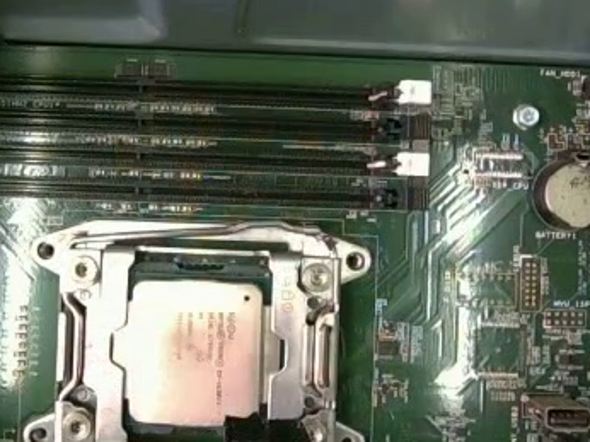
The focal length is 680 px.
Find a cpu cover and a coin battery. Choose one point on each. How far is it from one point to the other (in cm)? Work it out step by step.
Cpu cover: at (82, 338), depth ≈ 20.0 cm
Coin battery: at (573, 195), depth ≈ 20.2 cm
Gap across the image ≈ 15.3 cm
Depth gap = 20.2 − 20.0 = 0.2 cm
Straight-line distance = √(gap across the image² + depth gap²) = √(15.3² + 0.2²) = 15.3 cm
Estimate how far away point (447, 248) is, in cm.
20.7
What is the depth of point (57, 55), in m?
0.206
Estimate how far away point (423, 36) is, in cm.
19.2
